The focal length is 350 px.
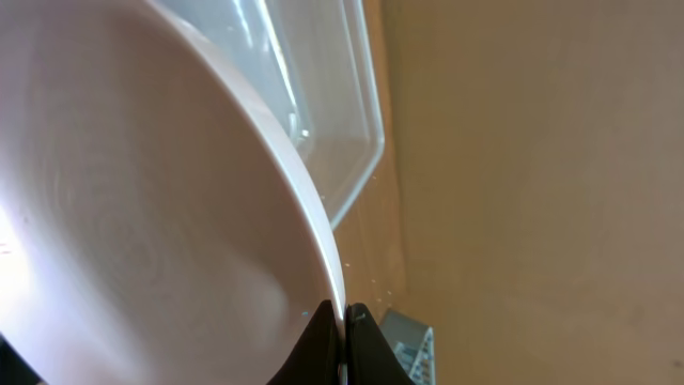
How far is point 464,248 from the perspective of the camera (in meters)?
0.732

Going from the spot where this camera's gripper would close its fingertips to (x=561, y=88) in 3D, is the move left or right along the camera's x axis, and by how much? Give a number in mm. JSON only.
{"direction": "right", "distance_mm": 296}

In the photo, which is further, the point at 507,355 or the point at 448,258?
the point at 507,355

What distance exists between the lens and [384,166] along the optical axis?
636 millimetres

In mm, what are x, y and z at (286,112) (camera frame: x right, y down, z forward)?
(-63, -91, 392)

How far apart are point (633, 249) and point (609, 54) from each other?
313 mm

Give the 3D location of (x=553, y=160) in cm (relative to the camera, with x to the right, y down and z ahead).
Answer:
(32.1, -5.0, 52.7)

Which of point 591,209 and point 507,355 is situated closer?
point 591,209

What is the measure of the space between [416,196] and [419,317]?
42.9cm

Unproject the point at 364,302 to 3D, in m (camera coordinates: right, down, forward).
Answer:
(0.043, 0.210, 0.672)

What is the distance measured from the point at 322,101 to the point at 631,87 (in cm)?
38.1

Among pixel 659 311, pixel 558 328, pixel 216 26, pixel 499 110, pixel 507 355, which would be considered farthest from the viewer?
pixel 507 355

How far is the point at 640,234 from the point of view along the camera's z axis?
20.42 inches

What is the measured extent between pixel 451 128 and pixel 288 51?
1.099 feet

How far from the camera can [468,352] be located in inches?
37.19

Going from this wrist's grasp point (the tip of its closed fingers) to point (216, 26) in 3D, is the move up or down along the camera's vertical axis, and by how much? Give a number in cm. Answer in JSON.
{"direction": "up", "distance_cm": 17.9}

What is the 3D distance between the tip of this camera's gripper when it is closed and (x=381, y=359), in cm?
3.4

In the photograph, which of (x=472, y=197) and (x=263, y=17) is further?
(x=472, y=197)

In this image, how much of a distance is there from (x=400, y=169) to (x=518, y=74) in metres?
0.279

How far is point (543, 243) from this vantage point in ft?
2.038

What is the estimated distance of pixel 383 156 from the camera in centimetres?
62.3

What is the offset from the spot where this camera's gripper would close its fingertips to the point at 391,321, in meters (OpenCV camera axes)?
(0.111, 0.255, 0.687)

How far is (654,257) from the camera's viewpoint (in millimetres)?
528

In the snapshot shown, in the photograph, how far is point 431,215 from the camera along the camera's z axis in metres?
0.729

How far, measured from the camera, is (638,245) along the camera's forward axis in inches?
20.87

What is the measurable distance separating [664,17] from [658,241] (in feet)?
1.047

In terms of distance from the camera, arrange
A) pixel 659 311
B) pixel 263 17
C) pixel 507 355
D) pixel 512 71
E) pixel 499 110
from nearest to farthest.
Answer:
pixel 263 17
pixel 512 71
pixel 499 110
pixel 659 311
pixel 507 355
